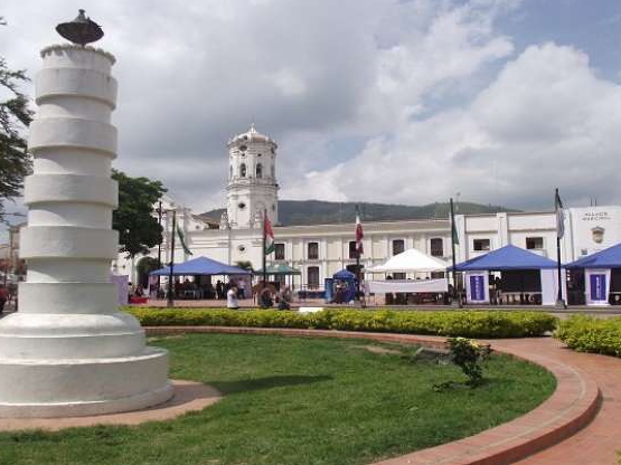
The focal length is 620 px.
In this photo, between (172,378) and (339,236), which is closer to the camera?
(172,378)

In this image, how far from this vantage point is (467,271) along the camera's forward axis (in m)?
29.7

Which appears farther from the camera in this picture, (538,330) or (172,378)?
(538,330)

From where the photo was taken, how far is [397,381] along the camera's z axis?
846 centimetres

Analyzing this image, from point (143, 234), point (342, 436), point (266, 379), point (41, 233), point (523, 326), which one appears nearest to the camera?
point (342, 436)

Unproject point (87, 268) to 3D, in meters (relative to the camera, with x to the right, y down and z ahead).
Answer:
(-2.84, 0.46, 7.84)

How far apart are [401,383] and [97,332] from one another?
394 centimetres

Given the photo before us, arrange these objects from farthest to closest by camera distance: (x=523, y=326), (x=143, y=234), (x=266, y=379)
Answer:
1. (x=143, y=234)
2. (x=523, y=326)
3. (x=266, y=379)

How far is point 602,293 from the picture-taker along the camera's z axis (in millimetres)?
27828

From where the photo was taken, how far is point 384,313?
49.5 ft

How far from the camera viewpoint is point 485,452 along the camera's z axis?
4648 millimetres

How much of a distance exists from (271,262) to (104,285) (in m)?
47.2

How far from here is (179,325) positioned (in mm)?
17289

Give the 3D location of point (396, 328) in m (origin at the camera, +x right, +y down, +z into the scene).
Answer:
(2.04, 2.27, 14.75)

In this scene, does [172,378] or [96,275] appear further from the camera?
[172,378]

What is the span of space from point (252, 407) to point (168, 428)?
1.20 m

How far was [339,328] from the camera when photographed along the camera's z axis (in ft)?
51.0

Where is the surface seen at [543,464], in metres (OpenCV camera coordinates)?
(1.79, 1.78, 4.80)

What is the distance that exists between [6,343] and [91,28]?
414cm

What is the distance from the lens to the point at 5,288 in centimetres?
2615

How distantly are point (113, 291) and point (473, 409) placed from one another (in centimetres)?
469

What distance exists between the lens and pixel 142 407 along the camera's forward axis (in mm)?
7208

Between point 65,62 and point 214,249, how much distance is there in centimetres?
5023
